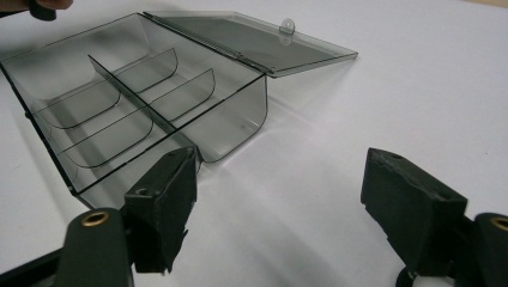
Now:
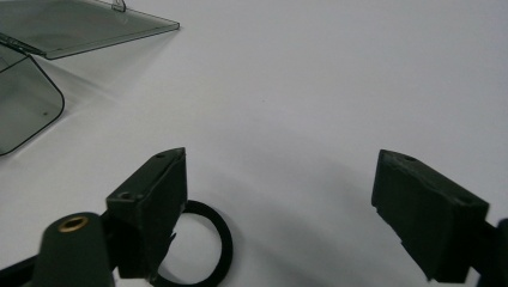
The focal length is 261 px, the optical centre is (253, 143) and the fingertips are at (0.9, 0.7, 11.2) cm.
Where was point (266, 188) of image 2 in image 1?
out of view
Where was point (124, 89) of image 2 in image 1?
[312, 111]
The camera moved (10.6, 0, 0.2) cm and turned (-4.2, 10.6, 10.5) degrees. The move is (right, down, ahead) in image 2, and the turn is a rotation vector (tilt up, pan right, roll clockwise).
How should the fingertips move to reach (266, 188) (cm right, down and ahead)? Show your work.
Same point in image 1: out of view, so can't triangulate
Depth: about 14.5 cm
Right of the camera = (x - centre x) * depth / focal length = (266 - 253) * 14.5 / 261 = 0.7 cm
Down from the camera = (y - centre y) * depth / focal length = (188 - 143) * 14.5 / 261 = 2.5 cm
From the fingertips = (right, down, depth) - fingertips = (0.7, 2.5, 14.5) - (0.9, 0.7, 11.2) = (-0.2, 1.8, 3.3) cm
Between the fingers? no
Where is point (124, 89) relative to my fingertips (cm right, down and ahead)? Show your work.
Same point in image 1: (312, 111)
Lens distortion: small
Without the rotation = (312, 111) rotated by (4.2, -10.6, -10.5) degrees = (255, 87)
Disparity in x = 255 - 124 = 131 px
Pixels from centre = 255 - 253 = 2 px
Depth = (focal length * move right - pixels from centre * move ahead) / disparity = (261 * 10.6 - 2 * 0.2) / 131 = (2766.6 - 0.4) / 131 = 2766.2 / 131 = 21.1 cm
Right of the camera = (x - centre x) * depth / focal length = (124 - 253) * 21.1 / 261 = -10.4 cm
Down from the camera = (y - centre y) * depth / focal length = (89 - 143) * 21.1 / 261 = -4.4 cm
From the fingertips = (right, down, depth) - fingertips = (-10.4, -4.4, 21.1) - (0.9, 0.7, 11.2) = (-11.3, -5.1, 9.9) cm
Between the fingers? no
